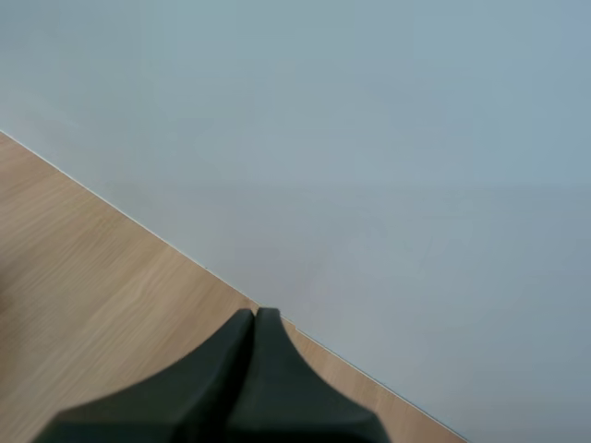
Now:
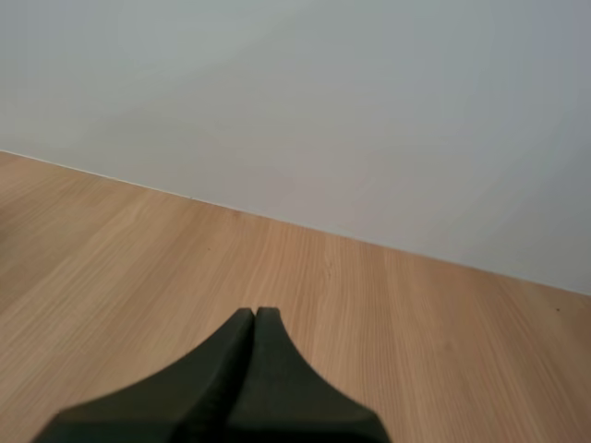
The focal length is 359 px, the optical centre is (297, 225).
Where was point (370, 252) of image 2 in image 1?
[364, 390]
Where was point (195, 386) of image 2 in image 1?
on the gripper
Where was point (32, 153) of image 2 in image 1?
[67, 172]
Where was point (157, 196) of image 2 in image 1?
[173, 259]
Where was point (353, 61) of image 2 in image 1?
[406, 247]
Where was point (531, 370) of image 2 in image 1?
out of view
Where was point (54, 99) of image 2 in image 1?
[88, 141]
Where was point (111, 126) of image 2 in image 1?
[138, 185]
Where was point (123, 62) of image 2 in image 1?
[155, 141]
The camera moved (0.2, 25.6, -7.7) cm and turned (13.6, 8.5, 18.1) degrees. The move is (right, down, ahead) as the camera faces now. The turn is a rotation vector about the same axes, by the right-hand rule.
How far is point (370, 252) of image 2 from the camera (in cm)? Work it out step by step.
Same point in image 1: (364, 390)
Lens distortion: small
Corrected for the turn = (364, 390) rotated by (-13.6, -8.5, -18.1) degrees = (384, 474)
Parallax in y = 474 - 252 = 222 px
Pixels from centre = 474 - 225 = 249 px
Depth = (focal length × move down - pixels from centre × move ahead) / parallax = (359 × 25.6 - 249 × (-7.7)) / 222 = (9190.4 - (-1917.3)) / 222 = 11107.7 / 222 = 50.0 cm
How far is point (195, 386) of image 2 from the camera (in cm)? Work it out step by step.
Same point in image 1: it moves with the camera, so can't triangulate
Estimated depth ≈ 6.3 cm
